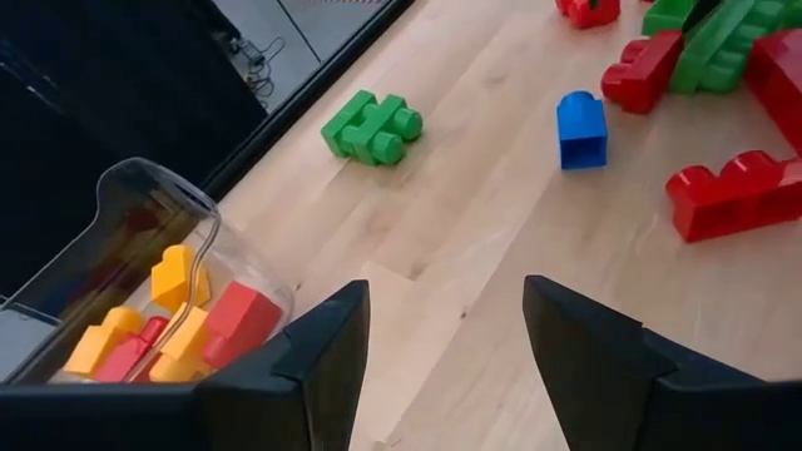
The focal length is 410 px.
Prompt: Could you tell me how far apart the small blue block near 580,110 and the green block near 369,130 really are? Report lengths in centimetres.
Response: 17.7 cm

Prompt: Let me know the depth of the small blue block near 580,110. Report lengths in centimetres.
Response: 29.8 cm

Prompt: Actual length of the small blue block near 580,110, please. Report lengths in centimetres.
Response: 5.7 cm

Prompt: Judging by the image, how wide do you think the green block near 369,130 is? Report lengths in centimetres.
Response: 7.3 cm

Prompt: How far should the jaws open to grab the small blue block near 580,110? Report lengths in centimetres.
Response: 3.1 cm

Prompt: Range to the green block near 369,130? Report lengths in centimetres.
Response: 37.0 cm

